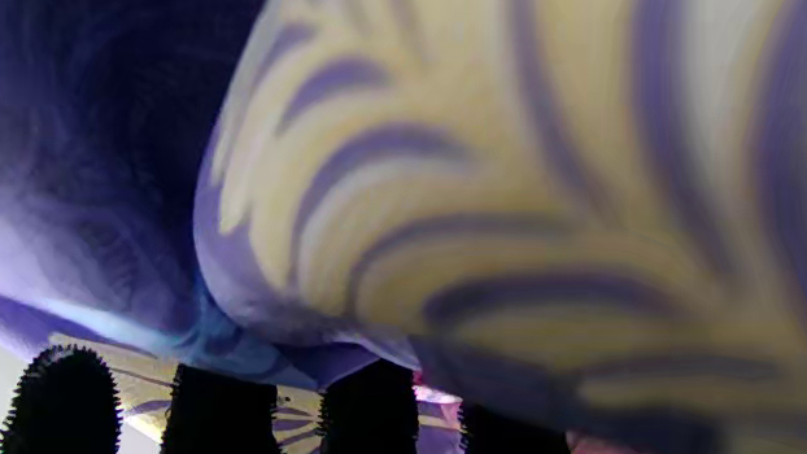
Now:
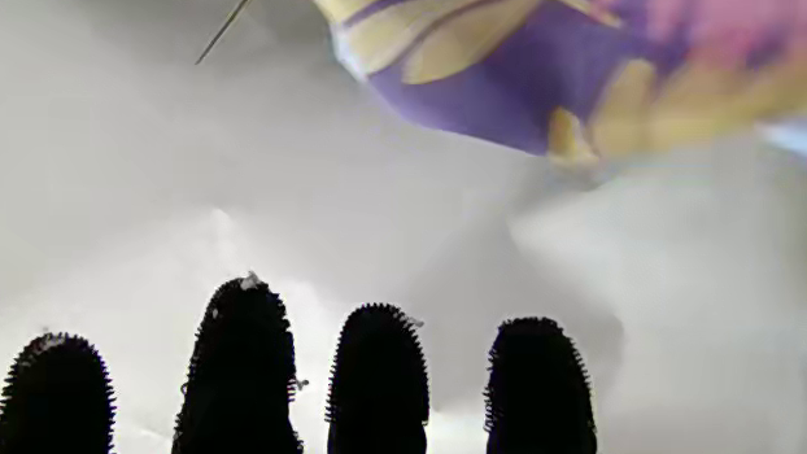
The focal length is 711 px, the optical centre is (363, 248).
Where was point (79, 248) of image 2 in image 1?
out of view
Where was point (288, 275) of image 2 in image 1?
out of view
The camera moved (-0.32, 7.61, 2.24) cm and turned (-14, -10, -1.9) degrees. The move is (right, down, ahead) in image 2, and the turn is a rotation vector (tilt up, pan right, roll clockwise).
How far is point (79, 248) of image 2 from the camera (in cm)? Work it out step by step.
In image 1: out of view, so can't triangulate
Estimated depth ≈ 63.3 cm
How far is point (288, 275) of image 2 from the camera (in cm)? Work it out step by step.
In image 1: out of view, so can't triangulate
Estimated depth ≈ 68.1 cm
